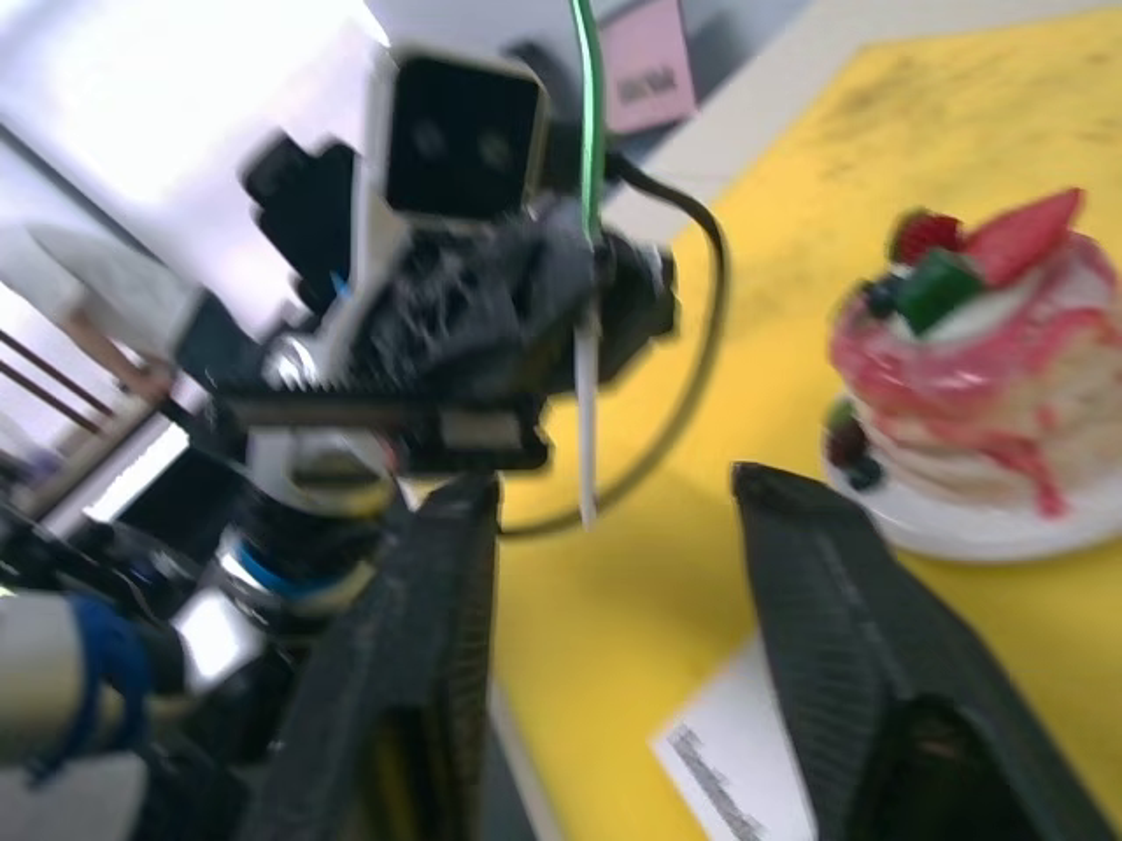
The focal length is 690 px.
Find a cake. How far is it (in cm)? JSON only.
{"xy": [975, 358], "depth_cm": 19.9}
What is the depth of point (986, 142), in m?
0.375
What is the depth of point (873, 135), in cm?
45.6
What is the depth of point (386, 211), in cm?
17.2
